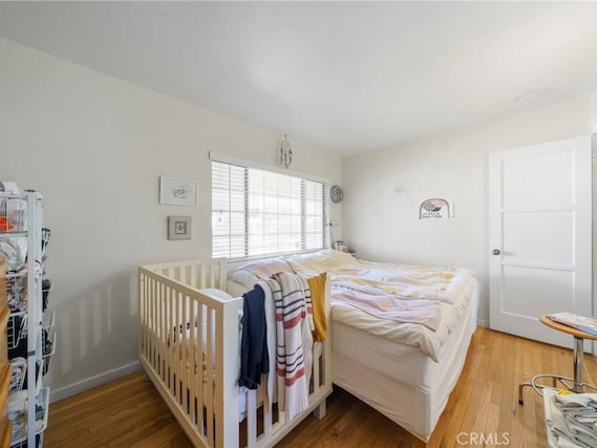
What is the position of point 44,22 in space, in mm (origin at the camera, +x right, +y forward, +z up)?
(-1544, 1592, 1235)

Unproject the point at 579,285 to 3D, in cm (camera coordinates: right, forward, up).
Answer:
(276, 221, -61)

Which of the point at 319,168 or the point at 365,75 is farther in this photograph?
the point at 319,168

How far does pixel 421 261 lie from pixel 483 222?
92 cm

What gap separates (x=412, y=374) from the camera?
1283 mm

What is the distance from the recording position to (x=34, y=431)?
3.78 feet

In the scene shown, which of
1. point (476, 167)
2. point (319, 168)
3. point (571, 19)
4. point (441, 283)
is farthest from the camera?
point (319, 168)

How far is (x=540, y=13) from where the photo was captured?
1.36 metres

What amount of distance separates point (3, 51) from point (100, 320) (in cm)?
198

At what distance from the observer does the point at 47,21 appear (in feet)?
5.19

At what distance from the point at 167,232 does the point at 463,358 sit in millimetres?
2826

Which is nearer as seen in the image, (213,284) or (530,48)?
(530,48)

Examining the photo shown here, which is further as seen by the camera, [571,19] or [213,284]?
[213,284]

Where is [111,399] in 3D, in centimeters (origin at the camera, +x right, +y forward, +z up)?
(-136, 188, -129)

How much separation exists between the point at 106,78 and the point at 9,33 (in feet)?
1.64

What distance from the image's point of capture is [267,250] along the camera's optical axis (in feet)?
10.8

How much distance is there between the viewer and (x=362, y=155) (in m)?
4.11

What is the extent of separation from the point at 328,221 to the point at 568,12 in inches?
127

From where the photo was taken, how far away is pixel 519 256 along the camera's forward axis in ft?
8.41

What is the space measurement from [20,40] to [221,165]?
1.57 m

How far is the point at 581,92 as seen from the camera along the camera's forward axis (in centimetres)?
221

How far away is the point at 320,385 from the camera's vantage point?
5.27 feet

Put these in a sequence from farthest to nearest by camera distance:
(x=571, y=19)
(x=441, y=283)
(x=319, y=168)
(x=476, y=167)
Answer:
(x=319, y=168) → (x=476, y=167) → (x=441, y=283) → (x=571, y=19)
